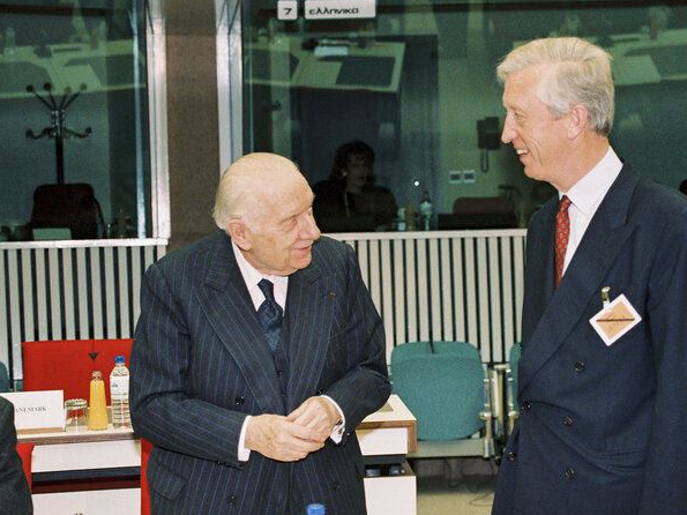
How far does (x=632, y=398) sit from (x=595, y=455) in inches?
5.6

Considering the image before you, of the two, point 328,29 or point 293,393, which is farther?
point 328,29

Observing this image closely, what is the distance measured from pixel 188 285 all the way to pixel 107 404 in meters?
2.97

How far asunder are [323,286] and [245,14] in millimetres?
6498

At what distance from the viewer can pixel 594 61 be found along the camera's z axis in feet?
7.08

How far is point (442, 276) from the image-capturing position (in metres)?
8.53

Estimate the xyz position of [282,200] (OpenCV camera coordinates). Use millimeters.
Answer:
(-147, -138, 2516)

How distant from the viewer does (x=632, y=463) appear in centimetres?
214

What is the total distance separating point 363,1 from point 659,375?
6463mm

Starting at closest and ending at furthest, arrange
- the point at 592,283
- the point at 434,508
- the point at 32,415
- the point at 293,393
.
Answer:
the point at 592,283 → the point at 293,393 → the point at 32,415 → the point at 434,508

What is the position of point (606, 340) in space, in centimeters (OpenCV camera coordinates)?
(55, 17, 214)

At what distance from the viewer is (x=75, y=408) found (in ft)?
15.6

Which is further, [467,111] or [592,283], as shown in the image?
[467,111]

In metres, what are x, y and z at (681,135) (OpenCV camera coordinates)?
(2.95, -1.06, 9.02)

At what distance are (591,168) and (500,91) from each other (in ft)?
22.7

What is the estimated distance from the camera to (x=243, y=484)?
2561 mm

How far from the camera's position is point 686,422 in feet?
6.72

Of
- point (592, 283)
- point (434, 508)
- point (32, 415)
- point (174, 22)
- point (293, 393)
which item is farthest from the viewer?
point (174, 22)

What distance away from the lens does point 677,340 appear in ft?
6.73

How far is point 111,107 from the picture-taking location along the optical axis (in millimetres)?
8820

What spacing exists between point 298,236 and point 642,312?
2.78ft

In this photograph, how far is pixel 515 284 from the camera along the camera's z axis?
8.49 metres

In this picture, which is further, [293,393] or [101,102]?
[101,102]
